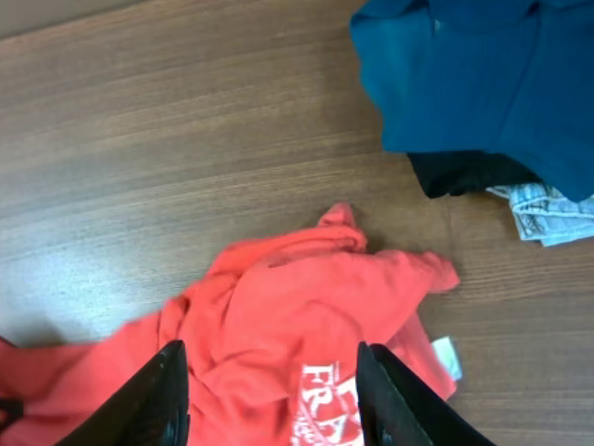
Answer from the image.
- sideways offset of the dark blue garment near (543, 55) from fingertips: right: 0.182 meters
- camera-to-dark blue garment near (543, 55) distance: 0.311 meters
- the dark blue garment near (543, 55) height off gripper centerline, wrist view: up: 0.034 meters
